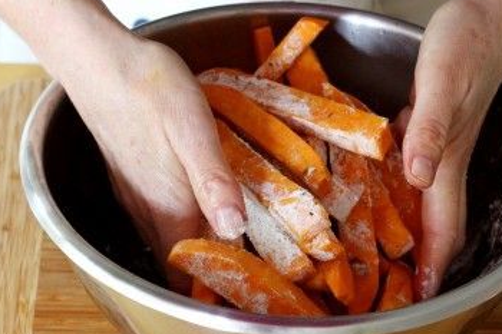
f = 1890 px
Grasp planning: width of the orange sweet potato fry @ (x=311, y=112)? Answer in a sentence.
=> The width of the orange sweet potato fry @ (x=311, y=112) is 2.1 centimetres.
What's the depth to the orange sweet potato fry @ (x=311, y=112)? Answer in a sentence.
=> The camera is separated from the orange sweet potato fry @ (x=311, y=112) by 102.2 centimetres.
